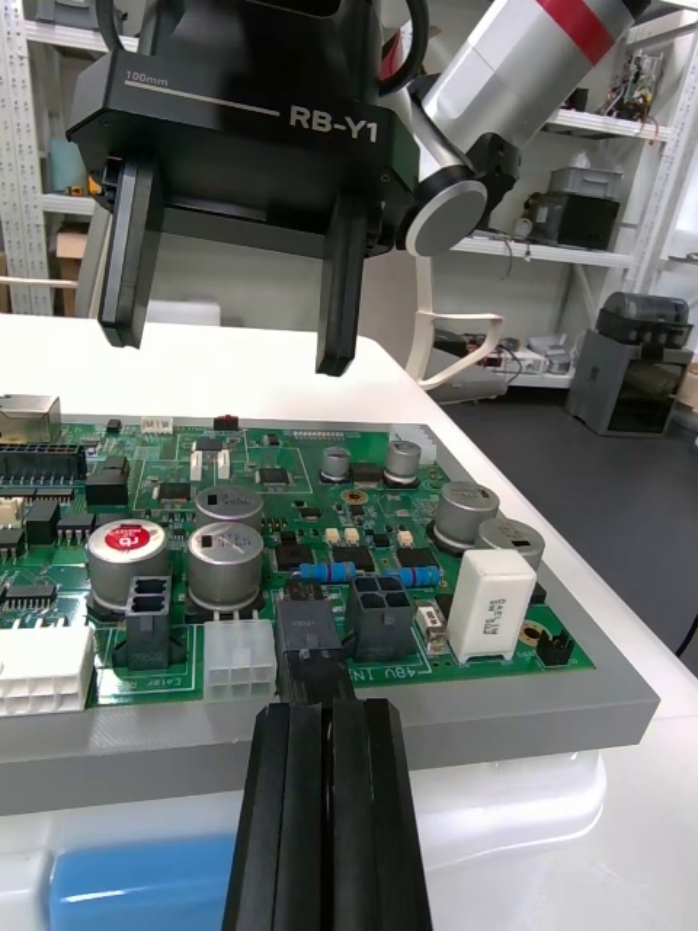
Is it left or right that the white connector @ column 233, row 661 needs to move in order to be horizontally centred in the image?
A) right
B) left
A
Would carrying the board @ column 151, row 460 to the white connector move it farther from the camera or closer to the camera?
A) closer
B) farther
A
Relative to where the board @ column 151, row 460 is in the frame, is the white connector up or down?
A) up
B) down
B
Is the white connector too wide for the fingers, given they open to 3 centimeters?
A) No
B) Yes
A
